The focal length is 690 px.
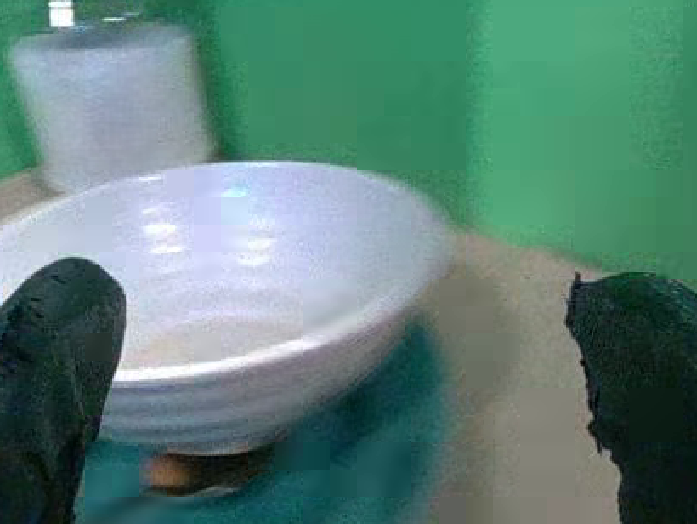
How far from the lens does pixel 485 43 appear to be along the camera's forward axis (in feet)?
0.928

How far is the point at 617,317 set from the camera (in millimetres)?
90

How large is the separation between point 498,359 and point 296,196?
3.73 inches

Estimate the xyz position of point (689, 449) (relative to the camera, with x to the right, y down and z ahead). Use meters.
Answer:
(0.036, 0.020, 0.077)

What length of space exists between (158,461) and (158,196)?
0.106m

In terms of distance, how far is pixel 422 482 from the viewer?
0.173 metres

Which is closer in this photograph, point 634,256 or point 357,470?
point 357,470

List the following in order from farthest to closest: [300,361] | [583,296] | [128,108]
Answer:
[128,108] > [300,361] > [583,296]

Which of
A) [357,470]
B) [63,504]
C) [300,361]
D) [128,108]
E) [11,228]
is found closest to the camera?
[63,504]

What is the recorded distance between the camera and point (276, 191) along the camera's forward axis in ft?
0.853

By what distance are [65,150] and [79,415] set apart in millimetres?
315

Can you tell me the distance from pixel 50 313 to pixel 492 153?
0.248 m

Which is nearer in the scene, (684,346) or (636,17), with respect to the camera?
(684,346)

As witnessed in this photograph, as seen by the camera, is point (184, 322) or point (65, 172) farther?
point (65, 172)

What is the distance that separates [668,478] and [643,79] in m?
0.203

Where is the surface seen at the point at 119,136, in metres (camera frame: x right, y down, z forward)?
(-0.121, -0.066, 0.355)

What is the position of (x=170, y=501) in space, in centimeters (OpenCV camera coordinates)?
(-5.2, 6.9, 19.8)

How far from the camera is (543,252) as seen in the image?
30.5 cm

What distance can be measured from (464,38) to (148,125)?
0.172m

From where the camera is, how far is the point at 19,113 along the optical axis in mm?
401

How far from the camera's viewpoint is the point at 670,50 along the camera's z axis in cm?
24.0

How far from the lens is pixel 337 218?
244mm

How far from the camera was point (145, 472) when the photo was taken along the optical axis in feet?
0.659
